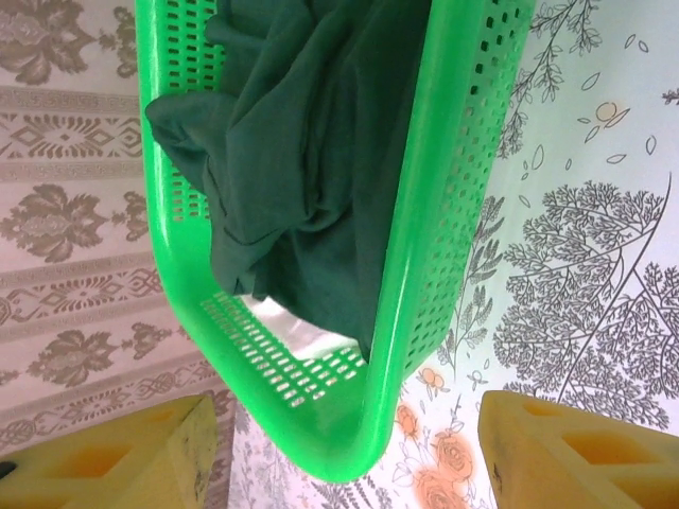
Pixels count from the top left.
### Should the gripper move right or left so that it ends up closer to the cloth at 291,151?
left

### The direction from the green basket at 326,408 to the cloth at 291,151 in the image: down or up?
up

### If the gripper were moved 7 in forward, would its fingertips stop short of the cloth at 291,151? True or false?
False.

